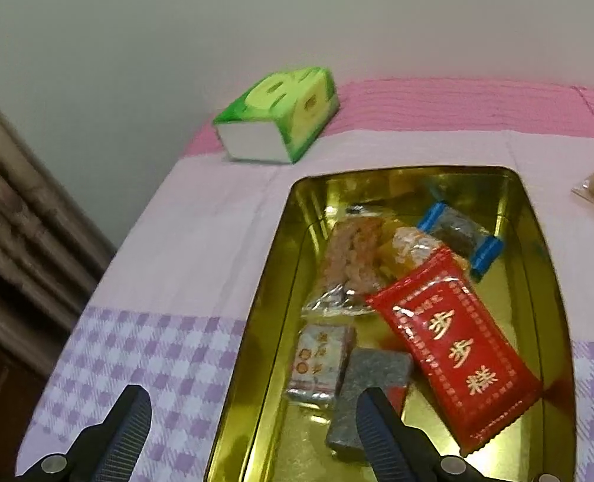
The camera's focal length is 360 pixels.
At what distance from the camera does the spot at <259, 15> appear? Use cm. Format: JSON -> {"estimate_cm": 44.1}
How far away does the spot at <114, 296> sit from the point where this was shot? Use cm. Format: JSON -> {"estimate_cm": 32.6}
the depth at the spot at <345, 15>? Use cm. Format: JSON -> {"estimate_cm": 42.0}
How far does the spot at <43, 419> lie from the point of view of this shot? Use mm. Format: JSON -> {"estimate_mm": 240}
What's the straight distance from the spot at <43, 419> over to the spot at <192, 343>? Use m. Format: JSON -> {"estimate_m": 0.170}
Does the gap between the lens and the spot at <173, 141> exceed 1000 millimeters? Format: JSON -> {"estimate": false}
